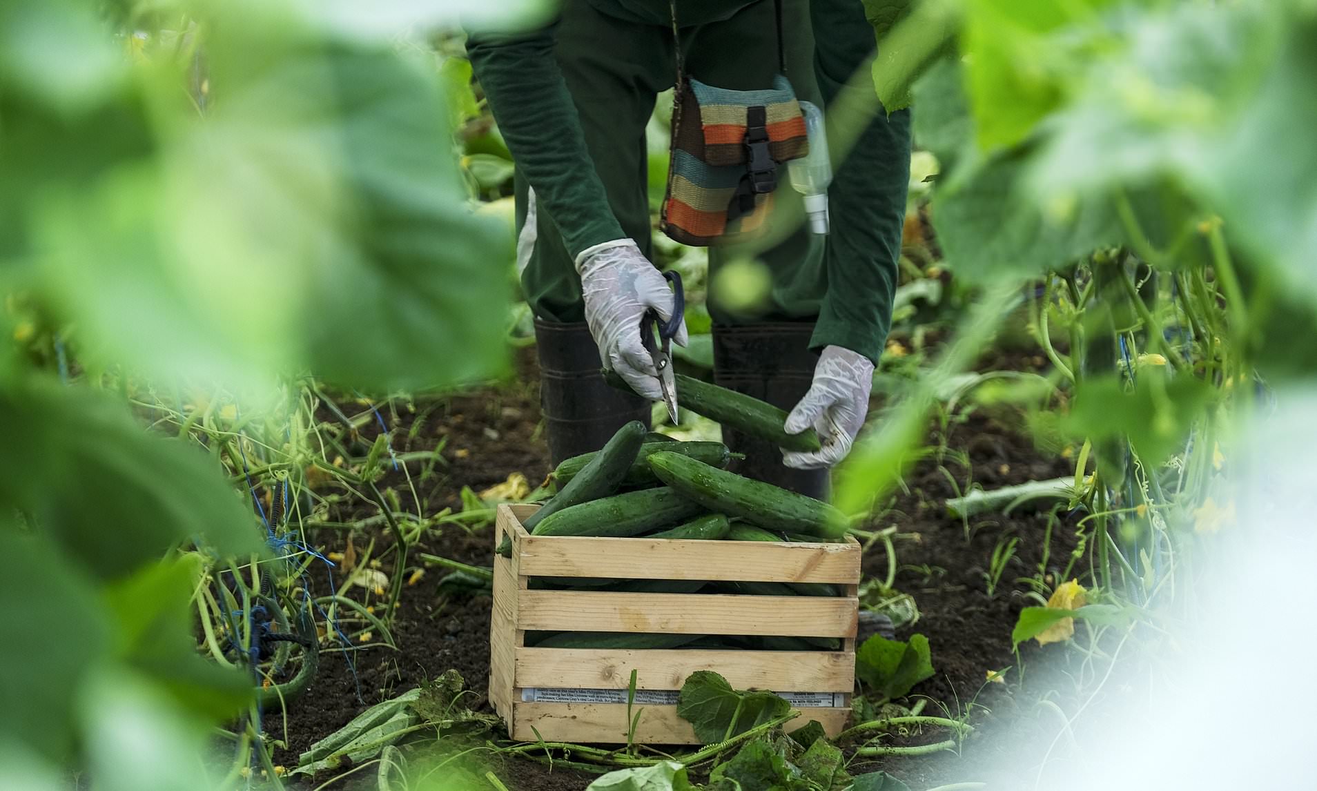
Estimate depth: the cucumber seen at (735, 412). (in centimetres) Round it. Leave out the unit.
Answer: 238
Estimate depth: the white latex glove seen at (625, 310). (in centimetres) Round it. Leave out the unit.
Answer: 229
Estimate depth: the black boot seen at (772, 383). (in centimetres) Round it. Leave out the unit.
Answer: 262
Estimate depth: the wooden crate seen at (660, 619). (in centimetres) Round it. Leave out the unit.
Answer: 217
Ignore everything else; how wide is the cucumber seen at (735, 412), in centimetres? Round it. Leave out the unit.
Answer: 4
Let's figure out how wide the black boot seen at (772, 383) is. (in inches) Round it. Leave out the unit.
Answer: 5
